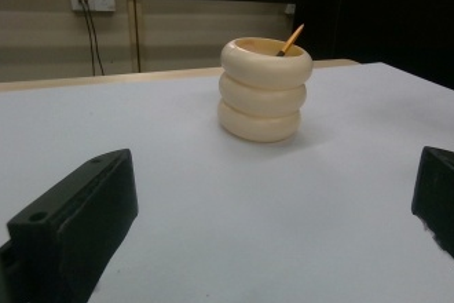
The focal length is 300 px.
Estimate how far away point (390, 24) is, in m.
1.254
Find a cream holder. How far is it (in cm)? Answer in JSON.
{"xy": [262, 87], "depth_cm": 30.5}
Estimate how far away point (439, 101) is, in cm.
53.1
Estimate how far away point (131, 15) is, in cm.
138.2
